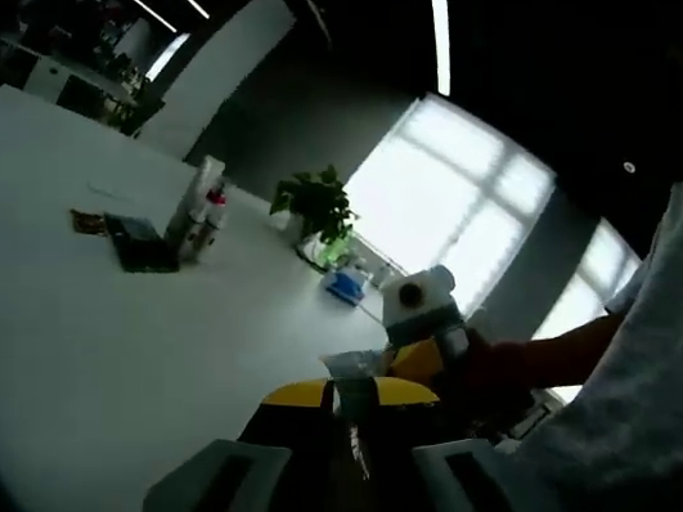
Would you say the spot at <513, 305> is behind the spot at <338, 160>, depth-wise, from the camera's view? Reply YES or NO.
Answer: NO
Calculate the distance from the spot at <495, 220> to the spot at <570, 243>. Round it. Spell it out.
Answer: Eighty-six centimetres
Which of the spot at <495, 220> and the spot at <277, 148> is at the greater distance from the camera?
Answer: The spot at <277, 148>
